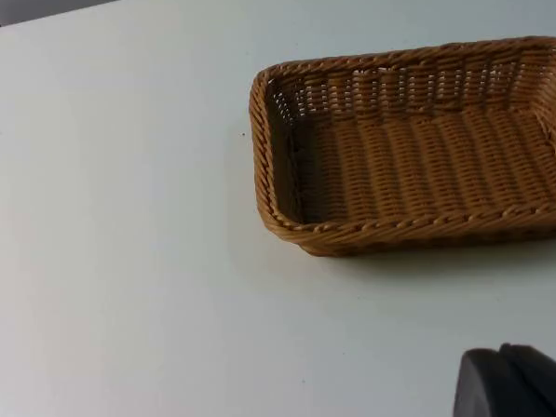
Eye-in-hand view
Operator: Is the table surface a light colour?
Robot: Yes, it's white.
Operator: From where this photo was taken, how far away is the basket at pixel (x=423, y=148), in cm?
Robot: Roughly 52.5 centimeters
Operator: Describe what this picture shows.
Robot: An empty brown woven basket sits on a white table, with part of a dark gripper visible in the bottom right corner.
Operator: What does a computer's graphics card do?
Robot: It produces the images that are shown on the screen.
